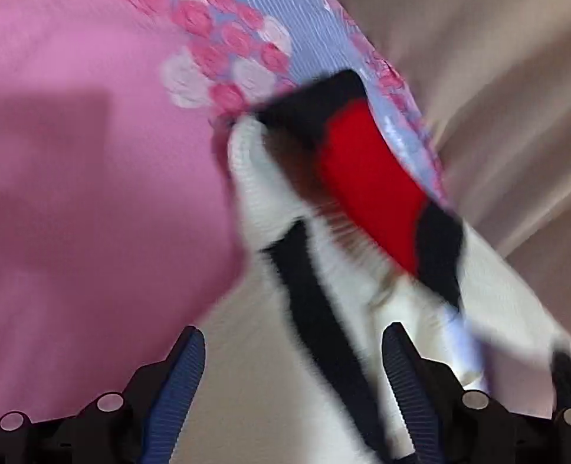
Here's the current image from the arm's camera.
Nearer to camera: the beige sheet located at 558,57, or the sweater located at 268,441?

The sweater.

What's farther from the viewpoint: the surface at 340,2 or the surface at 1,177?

The surface at 340,2.

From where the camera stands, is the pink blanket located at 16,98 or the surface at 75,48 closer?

The pink blanket located at 16,98.

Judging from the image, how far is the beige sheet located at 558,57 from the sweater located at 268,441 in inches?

Around 19.4 inches.

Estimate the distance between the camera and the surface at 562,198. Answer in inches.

Around 14.9 inches.

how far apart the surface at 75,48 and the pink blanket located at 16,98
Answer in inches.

Around 1.8 inches.

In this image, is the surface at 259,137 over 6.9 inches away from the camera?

Yes.

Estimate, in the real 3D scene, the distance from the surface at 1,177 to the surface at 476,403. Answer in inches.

Around 7.3 inches.

